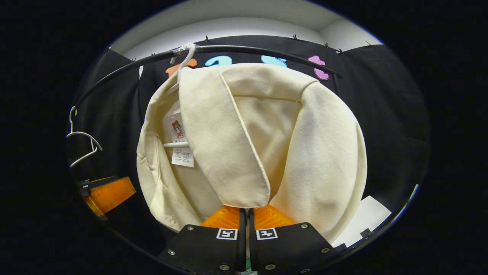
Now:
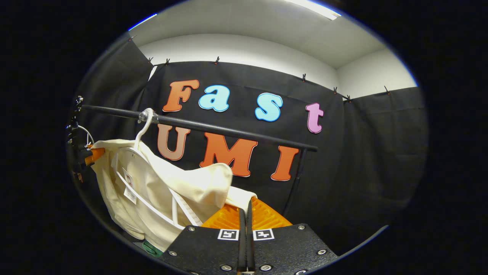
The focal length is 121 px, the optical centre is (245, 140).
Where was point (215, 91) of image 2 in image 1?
[217, 62]
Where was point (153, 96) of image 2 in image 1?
[151, 89]
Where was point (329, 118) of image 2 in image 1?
[331, 68]
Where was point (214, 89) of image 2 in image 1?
[215, 60]
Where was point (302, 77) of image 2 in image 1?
[294, 37]
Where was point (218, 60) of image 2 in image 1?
[207, 38]
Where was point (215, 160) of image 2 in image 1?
hidden
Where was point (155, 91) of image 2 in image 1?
[152, 84]
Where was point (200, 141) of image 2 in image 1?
hidden
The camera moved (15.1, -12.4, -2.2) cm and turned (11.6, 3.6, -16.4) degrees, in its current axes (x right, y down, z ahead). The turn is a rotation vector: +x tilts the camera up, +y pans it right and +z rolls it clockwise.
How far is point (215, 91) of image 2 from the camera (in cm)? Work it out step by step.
Match in image 1: (217, 62)
Lens distortion: too large to triangulate
Depth by eye ≈ 88.7 cm
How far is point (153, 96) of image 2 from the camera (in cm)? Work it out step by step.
Match in image 1: (151, 89)
Lens distortion: too large to triangulate
Depth by eye ≈ 87.9 cm
